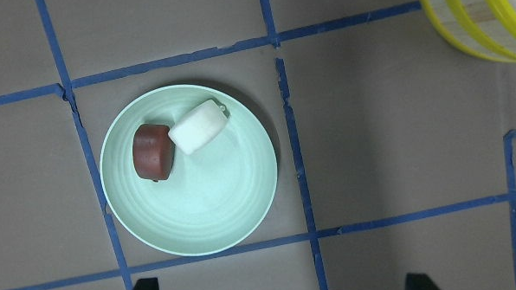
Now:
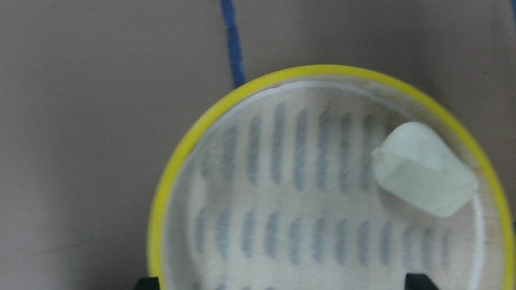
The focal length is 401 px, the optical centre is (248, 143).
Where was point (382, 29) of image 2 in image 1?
out of view
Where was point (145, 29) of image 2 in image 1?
out of view
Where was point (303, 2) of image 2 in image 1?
out of view
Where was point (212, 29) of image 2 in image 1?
out of view
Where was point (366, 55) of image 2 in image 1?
out of view
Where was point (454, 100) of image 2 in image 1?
out of view
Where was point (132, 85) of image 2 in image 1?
out of view
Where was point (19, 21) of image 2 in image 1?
out of view
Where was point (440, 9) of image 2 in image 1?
out of view
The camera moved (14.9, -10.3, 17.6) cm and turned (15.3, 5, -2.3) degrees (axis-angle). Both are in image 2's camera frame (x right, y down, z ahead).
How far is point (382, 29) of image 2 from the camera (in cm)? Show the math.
Same point in image 1: out of view, so can't triangulate
Estimated depth ≈ 30.9 cm
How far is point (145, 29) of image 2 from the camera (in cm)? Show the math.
Same point in image 1: out of view, so can't triangulate
Estimated depth ≈ 29.5 cm
